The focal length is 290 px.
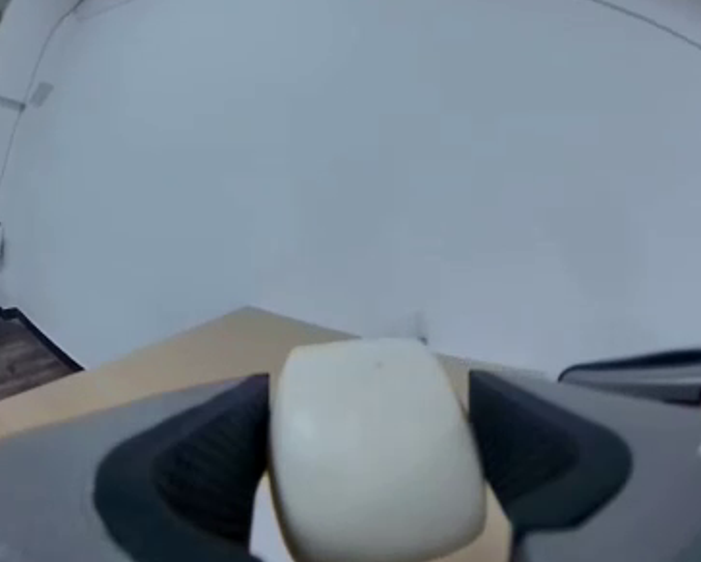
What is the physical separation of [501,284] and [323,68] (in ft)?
2.772

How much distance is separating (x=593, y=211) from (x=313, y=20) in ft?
3.524

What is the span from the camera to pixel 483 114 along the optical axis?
70.1cm

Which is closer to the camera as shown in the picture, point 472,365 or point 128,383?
point 128,383

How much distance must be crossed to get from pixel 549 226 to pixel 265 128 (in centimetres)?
90.7

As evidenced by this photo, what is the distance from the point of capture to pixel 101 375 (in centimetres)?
40.8

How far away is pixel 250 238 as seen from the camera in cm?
88.2

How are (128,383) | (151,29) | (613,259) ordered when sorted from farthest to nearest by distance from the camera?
(151,29) → (613,259) → (128,383)

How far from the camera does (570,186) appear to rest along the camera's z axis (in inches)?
27.22

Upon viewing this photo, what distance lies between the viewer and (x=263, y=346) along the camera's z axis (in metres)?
0.687

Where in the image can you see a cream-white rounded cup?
(371, 452)

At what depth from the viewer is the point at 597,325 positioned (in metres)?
0.745

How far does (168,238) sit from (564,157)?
51.63 inches

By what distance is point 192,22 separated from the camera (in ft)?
2.580

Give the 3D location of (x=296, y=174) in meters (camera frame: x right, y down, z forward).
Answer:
(-0.164, -0.315, 0.823)

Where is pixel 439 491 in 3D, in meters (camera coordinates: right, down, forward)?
(0.024, 0.059, 0.073)

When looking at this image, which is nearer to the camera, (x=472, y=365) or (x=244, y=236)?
(x=472, y=365)

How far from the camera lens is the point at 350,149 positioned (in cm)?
78.4
